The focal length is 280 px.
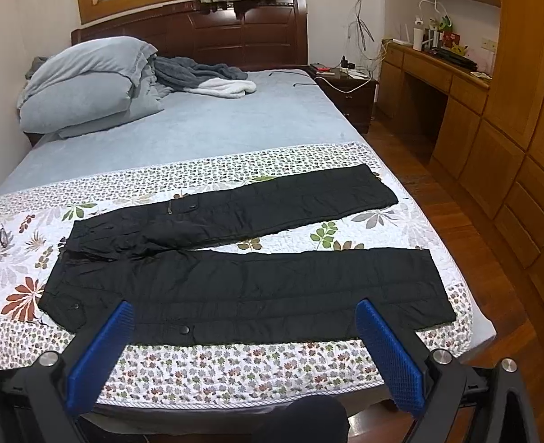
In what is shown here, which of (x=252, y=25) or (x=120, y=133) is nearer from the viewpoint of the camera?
(x=120, y=133)

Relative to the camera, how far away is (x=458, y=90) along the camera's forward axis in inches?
50.66

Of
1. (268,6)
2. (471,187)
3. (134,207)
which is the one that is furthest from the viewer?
(268,6)

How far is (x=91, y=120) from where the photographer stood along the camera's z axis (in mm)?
1122

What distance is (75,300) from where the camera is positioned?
1.617ft

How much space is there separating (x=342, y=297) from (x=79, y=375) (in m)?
0.521

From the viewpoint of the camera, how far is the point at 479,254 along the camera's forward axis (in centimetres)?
117.6

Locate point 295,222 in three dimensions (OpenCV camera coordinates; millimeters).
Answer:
(59, 3, 686)

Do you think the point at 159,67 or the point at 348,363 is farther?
the point at 159,67

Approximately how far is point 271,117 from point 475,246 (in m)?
1.283

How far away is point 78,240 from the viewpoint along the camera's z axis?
0.632 m

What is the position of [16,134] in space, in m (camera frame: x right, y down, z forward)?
(-1.984, -0.695, 1.394)

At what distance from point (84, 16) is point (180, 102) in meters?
1.322

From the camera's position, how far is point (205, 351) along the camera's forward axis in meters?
0.461

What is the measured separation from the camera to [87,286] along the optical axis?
0.524 metres

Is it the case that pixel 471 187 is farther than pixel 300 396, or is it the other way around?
pixel 471 187

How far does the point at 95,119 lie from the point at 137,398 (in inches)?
51.35

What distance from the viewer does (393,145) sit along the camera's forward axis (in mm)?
1991

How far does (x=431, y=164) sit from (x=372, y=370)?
68.53 inches

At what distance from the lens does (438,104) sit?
6.270 feet

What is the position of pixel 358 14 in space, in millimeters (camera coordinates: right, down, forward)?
(768, -1684, 1733)

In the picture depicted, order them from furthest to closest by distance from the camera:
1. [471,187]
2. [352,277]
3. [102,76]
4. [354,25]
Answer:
[354,25] > [471,187] > [102,76] > [352,277]

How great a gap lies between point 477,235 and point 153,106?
1928 mm
